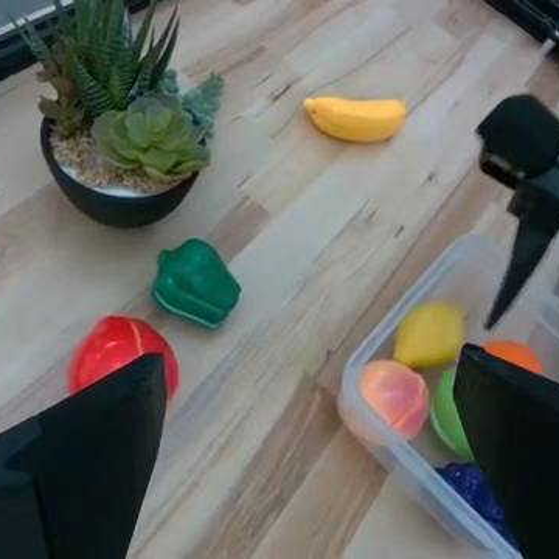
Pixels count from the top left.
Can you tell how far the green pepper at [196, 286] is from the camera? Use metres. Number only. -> 0.309
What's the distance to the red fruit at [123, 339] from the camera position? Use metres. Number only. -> 0.274
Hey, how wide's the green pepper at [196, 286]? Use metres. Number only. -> 0.054
